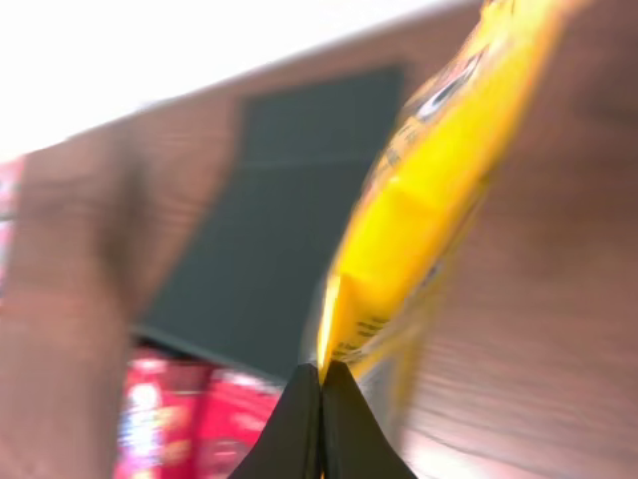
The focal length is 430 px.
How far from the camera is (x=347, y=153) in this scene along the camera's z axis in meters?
0.353

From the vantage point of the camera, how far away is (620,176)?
0.761 feet

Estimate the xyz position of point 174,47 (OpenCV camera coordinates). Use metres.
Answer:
(-0.156, -0.208, 0.463)

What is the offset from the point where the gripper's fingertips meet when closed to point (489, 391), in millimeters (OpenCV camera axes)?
(104, 58, 166)

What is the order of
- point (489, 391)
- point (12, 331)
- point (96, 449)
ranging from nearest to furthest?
point (489, 391) → point (96, 449) → point (12, 331)

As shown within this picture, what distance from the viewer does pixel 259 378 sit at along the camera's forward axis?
10.70 inches

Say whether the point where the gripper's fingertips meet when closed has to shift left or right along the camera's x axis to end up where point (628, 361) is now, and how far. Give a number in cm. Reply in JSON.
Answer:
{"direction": "right", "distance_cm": 15.9}

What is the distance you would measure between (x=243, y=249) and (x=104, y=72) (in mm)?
373

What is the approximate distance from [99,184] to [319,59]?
43.4 centimetres

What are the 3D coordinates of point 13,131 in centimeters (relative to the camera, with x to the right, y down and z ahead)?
(-59.4, -21.1, 82.7)

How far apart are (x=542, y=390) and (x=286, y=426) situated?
0.741 ft

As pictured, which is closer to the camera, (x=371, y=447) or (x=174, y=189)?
(x=371, y=447)

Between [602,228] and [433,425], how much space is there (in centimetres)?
15.6

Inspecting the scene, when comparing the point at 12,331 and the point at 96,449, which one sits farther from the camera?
the point at 12,331

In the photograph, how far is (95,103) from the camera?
63.9cm

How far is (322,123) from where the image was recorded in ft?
1.230

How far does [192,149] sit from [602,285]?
42.2 cm

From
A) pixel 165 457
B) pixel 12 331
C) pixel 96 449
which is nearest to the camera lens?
pixel 165 457

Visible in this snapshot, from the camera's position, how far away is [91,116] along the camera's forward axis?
26.96 inches

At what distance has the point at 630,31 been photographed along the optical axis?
23.7 centimetres

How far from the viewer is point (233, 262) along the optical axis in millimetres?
350

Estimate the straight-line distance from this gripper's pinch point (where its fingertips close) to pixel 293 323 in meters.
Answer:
0.187

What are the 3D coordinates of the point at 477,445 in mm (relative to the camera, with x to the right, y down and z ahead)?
(96, 124, 261)

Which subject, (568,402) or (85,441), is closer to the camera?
(568,402)

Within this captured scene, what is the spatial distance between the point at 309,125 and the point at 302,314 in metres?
0.182

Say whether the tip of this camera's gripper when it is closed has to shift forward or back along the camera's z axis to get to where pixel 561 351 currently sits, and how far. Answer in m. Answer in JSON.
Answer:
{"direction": "forward", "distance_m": 0.145}

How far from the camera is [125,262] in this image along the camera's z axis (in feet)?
1.863
